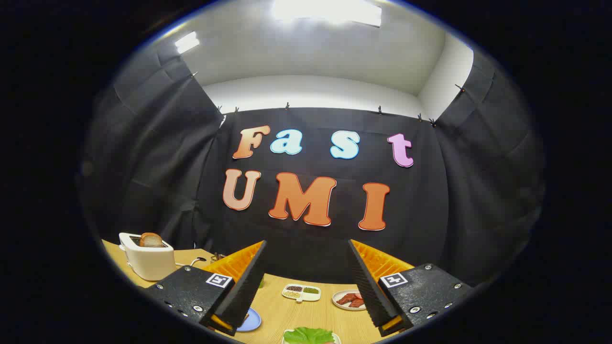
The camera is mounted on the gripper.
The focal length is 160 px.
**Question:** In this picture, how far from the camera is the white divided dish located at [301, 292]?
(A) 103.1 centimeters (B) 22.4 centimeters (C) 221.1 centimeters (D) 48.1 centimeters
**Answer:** D

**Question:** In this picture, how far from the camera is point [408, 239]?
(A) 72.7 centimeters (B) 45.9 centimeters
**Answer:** A

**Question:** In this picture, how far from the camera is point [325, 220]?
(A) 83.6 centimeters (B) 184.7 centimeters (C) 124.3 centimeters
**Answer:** A

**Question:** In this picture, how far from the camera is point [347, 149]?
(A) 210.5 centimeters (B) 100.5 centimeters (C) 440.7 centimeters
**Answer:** B

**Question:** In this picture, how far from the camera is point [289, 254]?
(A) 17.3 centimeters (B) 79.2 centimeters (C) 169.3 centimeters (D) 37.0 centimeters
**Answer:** B

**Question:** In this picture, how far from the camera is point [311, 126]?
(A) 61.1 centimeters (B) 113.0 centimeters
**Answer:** B

